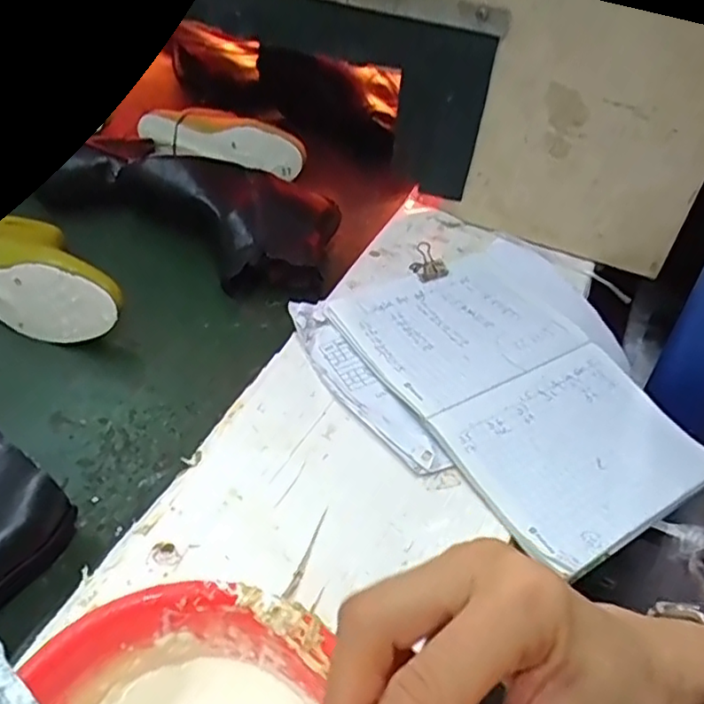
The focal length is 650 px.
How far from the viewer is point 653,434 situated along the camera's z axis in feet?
1.84

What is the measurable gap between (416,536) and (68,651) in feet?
0.76

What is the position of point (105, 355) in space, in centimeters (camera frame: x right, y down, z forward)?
(-23.9, 0.3, 62.6)

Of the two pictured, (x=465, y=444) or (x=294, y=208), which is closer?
(x=465, y=444)

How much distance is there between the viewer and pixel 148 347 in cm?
63.7

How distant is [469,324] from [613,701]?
1.434 ft

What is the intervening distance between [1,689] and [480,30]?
2.123ft

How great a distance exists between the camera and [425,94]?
663mm

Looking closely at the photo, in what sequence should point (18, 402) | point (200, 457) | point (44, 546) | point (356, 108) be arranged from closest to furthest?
point (44, 546)
point (200, 457)
point (18, 402)
point (356, 108)

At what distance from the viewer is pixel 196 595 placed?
0.35 meters

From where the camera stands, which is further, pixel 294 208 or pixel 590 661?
pixel 294 208

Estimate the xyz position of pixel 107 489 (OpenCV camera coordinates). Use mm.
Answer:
(-191, 108, 507)

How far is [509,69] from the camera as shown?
2.099ft

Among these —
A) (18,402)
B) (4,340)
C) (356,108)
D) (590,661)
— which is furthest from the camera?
(356,108)

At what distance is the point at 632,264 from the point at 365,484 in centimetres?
41.0

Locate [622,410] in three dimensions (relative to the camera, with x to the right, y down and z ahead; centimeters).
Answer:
(23.9, 5.2, 57.1)

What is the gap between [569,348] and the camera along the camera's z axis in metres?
0.60

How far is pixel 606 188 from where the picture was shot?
66.9 cm

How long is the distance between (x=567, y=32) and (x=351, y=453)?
532mm

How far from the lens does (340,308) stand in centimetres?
61.0

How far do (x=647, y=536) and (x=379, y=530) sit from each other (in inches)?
8.33

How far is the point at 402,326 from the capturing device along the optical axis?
0.61m

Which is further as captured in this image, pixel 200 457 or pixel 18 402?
pixel 18 402
